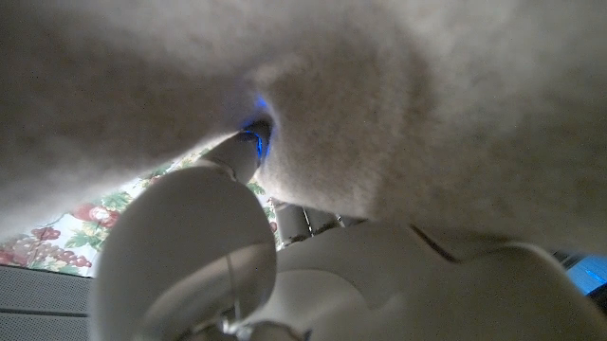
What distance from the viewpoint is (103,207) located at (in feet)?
1.71

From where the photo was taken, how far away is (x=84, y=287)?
1.16 metres

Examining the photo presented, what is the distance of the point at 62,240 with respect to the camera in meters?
0.52

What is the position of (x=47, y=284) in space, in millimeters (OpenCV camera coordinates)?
(-1268, 499, 1066)

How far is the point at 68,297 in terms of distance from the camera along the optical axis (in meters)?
1.09

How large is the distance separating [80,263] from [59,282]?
2.933 feet

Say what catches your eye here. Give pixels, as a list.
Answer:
- coat [427,114]

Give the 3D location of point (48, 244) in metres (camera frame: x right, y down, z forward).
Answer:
(-0.613, 0.153, 0.517)

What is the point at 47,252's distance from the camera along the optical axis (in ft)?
1.72

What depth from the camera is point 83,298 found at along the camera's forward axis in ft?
3.72

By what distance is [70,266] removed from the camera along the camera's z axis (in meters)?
0.56

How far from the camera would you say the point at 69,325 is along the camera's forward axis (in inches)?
41.00
